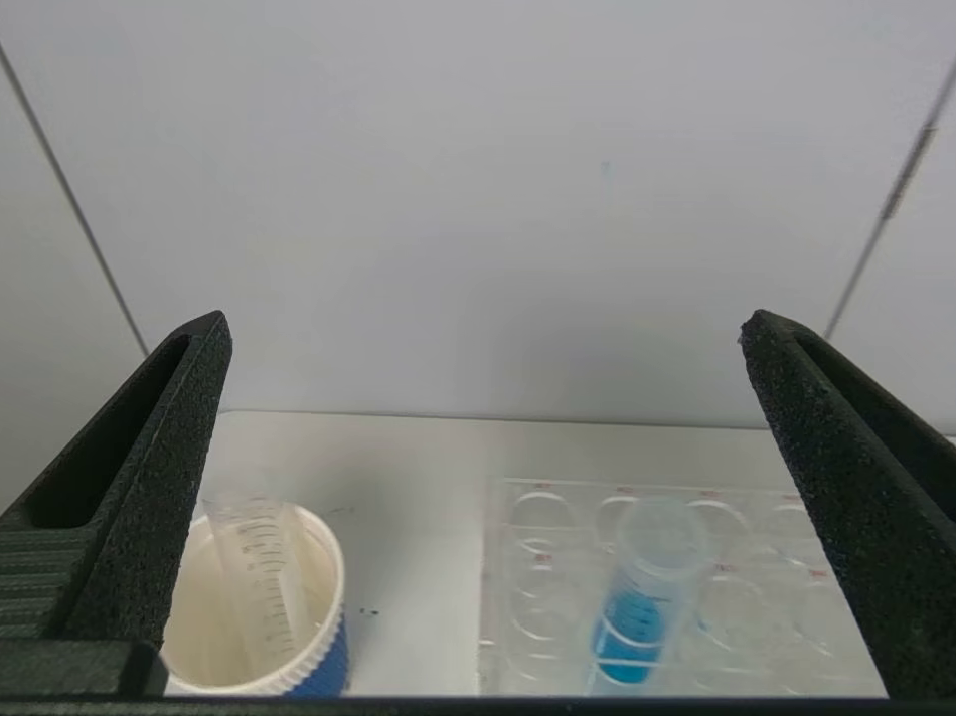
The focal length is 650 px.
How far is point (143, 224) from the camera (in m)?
0.34
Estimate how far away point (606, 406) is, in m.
0.42
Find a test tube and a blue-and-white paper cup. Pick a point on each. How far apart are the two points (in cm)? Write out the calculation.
Test tube: pixel (661, 536), depth ≈ 26.9 cm
Blue-and-white paper cup: pixel (204, 657), depth ≈ 25.7 cm
Difference in the image plane ≈ 19.1 cm
Depth difference = 26.9 − 25.7 = 1.2 cm
Straight-line distance = √(difference in the image plane² + depth difference²) = √(19.1² + 1.2²) = 19.1 cm
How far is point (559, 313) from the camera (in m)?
0.37
